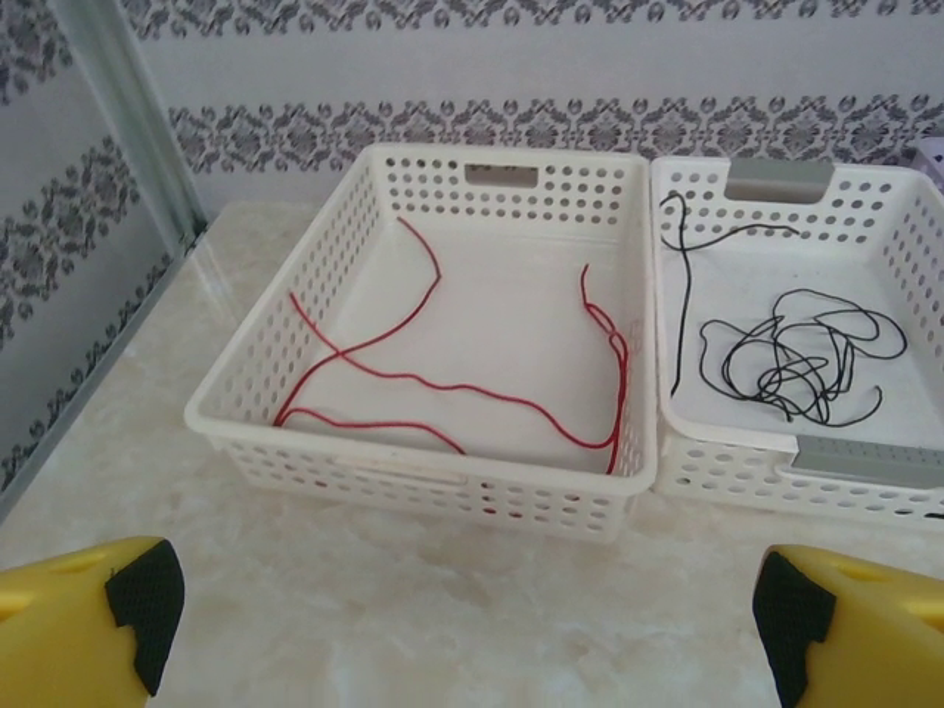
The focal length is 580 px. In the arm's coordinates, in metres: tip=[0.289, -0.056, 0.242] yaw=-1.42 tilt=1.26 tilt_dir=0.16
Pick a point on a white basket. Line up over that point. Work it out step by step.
White basket: pixel (503, 325)
Going straight down, the gripper lands: below the image
Error right in the image: about 0.024 m
Error up in the image: about 0.315 m
Image right, in the arm's axes = (cos(yaw), sin(yaw)) = (cos(-1.42), sin(-1.42)) = (0.150, -0.989)
Image up, in the arm's axes = (-sin(yaw), cos(yaw)) = (0.989, 0.150)
Move = error right * image right + error up * image up = 0.024 * (0.150, -0.989) + 0.315 * (0.989, 0.150) = (0.315, 0.024) m
New position = tip + move = (0.289, -0.056) + (0.315, 0.024) = (0.604, -0.032) m
Length of the move = sqrt(0.315^2 + 0.024^2) = 0.316 m
Lined up already (within 0.02 m)? 0.316 >= 0.02, so no
